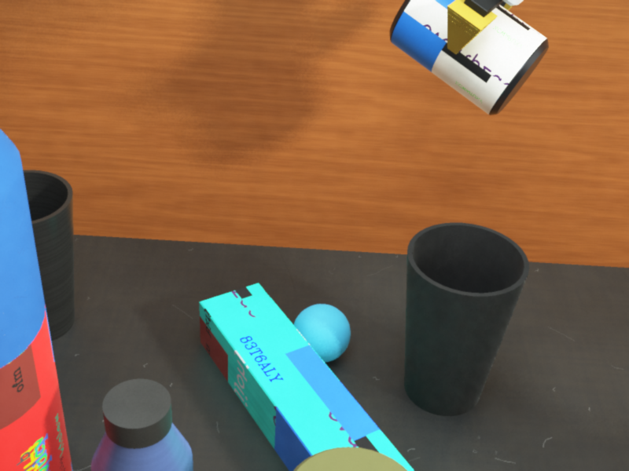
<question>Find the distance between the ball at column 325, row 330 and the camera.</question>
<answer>57.5 centimetres</answer>
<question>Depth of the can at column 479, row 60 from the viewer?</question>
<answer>67.2 centimetres</answer>
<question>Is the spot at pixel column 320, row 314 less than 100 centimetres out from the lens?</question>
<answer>yep</answer>
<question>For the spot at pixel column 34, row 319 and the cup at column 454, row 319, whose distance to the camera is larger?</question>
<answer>the cup at column 454, row 319</answer>
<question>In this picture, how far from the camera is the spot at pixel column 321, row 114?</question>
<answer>93.4 centimetres</answer>
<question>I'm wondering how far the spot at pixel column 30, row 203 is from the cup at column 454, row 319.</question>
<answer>29.6 centimetres</answer>
